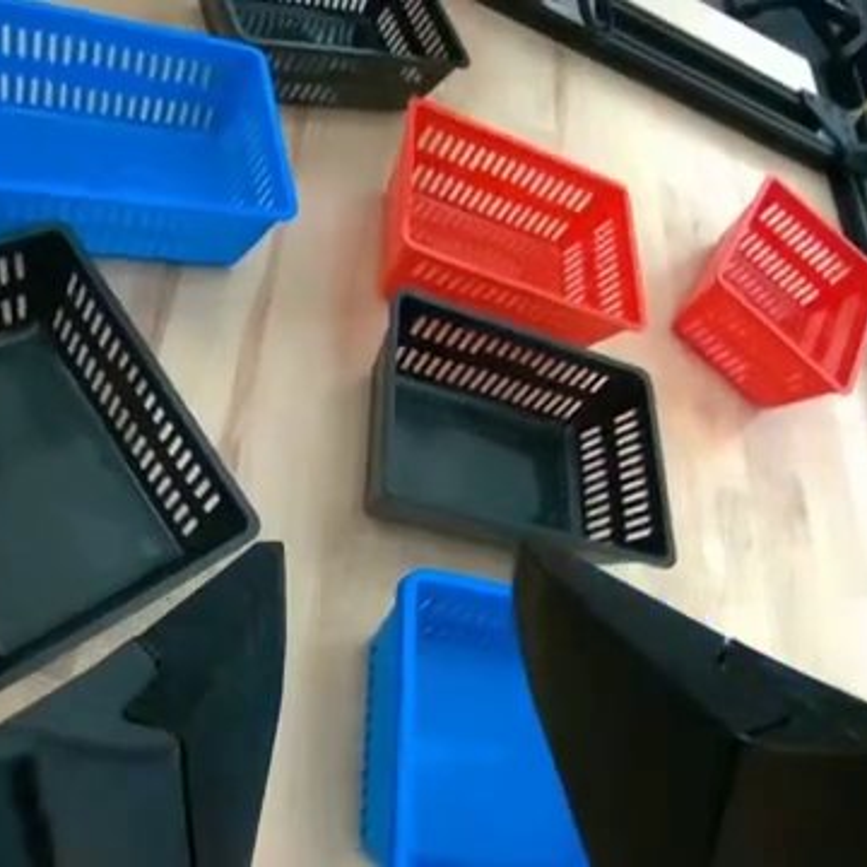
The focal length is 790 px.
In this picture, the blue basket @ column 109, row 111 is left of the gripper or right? left
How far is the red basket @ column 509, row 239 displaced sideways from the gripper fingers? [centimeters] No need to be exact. right by 10 cm
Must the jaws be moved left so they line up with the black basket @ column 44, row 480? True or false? true
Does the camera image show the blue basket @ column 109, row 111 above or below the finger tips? above
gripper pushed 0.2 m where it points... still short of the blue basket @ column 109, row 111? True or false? true
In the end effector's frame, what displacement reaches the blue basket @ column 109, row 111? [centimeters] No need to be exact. left by 13 cm, up by 7 cm and forward by 35 cm
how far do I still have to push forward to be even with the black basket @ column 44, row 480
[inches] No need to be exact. ~8 in
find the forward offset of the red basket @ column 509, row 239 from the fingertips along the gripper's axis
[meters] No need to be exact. ~0.41 m
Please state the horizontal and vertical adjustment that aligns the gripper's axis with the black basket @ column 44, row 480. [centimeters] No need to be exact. left by 13 cm and down by 7 cm
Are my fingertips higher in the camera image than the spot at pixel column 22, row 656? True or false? true
